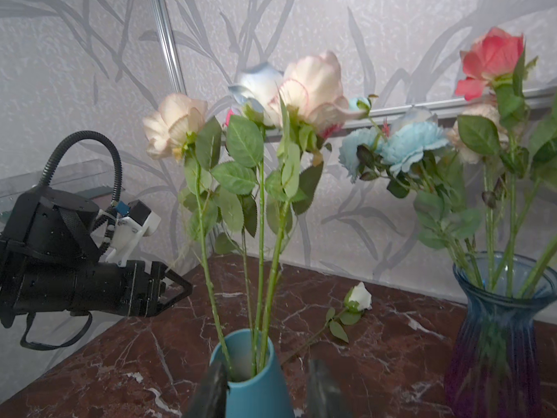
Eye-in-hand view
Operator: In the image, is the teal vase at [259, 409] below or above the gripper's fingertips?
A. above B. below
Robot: B.
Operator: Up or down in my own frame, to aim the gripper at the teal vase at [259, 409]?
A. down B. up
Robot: A.
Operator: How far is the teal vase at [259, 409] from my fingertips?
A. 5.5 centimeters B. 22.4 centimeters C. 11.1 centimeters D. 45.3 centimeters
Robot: B.
